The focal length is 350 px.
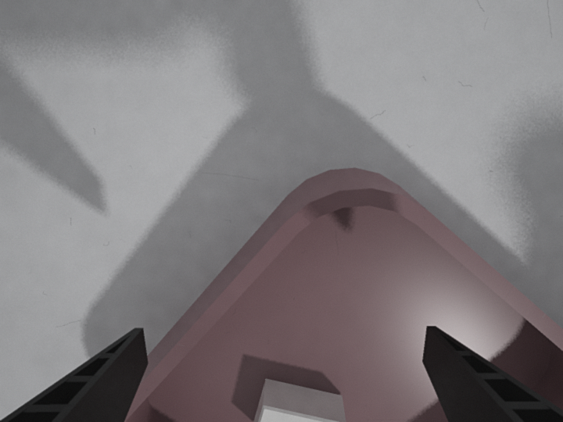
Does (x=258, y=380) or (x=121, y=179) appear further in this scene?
(x=258, y=380)

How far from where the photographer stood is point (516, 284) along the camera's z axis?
148 millimetres

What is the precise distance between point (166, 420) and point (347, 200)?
0.150 meters

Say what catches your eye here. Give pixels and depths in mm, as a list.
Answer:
- tray (344,312): 152 mm

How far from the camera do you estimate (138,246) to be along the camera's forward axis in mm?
150

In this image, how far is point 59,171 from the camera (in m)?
0.141

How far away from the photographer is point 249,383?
0.546 feet

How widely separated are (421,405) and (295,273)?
0.092m

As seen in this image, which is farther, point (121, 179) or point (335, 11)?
point (121, 179)

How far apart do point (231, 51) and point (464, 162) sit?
9.6cm

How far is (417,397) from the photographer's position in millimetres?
165

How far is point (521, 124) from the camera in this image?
0.421 ft

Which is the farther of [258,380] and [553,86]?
[258,380]

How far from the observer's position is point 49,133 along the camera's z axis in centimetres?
13.6

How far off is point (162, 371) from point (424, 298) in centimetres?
10.9

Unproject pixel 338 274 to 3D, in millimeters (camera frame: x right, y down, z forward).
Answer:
(24, 27, 147)

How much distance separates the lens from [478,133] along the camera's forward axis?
13.0 centimetres

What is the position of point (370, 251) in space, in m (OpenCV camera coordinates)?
(0.036, 0.016, 0.143)
